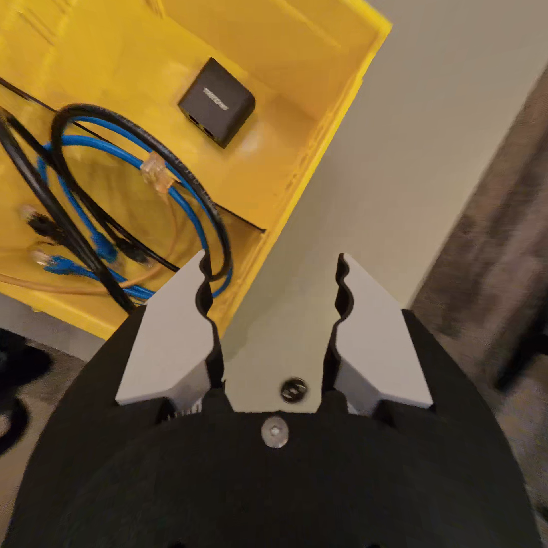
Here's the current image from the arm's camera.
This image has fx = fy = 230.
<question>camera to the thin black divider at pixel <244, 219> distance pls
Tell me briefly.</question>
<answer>Approximately 23.1 cm.</answer>
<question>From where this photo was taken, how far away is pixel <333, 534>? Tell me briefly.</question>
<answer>Around 3.7 cm.</answer>
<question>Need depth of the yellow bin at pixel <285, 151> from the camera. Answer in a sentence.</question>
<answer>It's about 23.8 cm away.</answer>
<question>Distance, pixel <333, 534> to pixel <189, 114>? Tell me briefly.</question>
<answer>26.7 cm or so.</answer>
